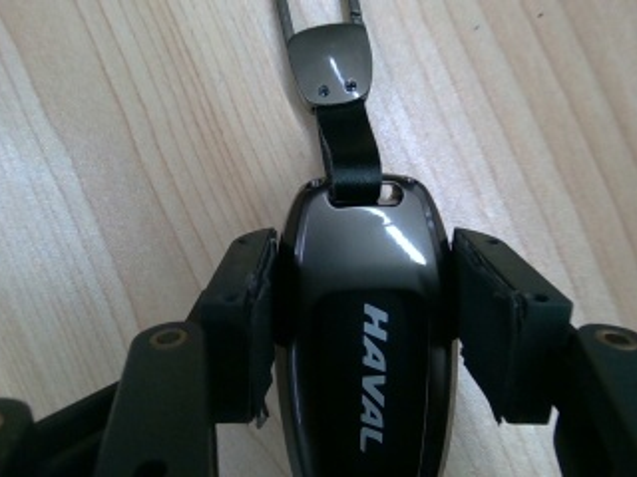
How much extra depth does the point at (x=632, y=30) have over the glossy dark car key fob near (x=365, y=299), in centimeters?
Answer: 3.5
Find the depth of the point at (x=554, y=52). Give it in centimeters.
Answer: 11.7
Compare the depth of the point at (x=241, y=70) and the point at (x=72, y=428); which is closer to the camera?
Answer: point at (x=72, y=428)
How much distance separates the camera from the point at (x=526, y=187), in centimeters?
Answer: 11.7
